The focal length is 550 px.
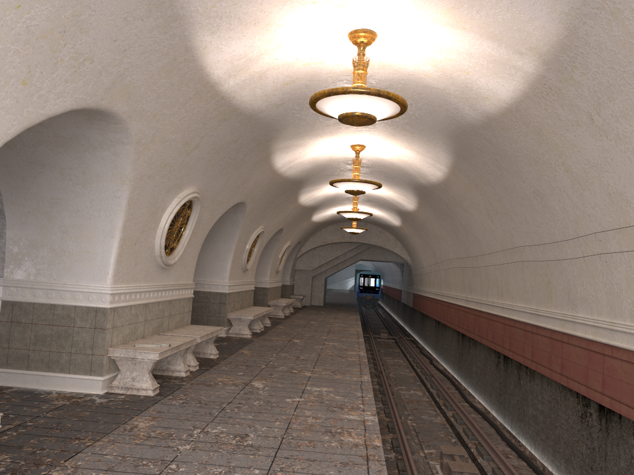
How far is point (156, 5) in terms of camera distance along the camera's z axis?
4190 mm

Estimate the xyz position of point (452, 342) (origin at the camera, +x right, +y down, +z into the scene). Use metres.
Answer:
(3.83, 2.97, 15.53)

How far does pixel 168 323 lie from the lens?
8.39 m

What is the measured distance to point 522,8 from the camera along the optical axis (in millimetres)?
4389

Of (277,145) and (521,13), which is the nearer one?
(521,13)

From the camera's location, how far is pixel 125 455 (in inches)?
169

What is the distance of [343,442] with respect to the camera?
502 centimetres

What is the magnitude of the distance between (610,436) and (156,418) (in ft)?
15.9

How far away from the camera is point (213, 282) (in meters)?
12.3

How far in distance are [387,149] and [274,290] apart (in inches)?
408

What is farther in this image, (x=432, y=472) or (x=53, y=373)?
(x=432, y=472)

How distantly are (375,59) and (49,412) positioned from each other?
16.6 ft

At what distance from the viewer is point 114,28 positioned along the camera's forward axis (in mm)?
4108

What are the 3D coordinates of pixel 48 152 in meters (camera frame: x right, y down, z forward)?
(-2.86, -0.91, 5.84)

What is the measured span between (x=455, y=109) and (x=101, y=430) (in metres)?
5.47

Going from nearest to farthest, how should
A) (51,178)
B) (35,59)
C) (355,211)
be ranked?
1. (35,59)
2. (51,178)
3. (355,211)

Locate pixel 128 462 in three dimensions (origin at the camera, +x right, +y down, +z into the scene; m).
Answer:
(-1.43, 1.71, 4.16)

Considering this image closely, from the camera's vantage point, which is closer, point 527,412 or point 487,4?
point 487,4

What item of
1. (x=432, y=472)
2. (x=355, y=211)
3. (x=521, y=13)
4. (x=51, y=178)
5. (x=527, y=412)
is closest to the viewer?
(x=521, y=13)

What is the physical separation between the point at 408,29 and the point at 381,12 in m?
0.40

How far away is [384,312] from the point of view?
4164 cm

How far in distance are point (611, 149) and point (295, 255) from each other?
19.4m

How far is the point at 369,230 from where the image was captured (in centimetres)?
2471
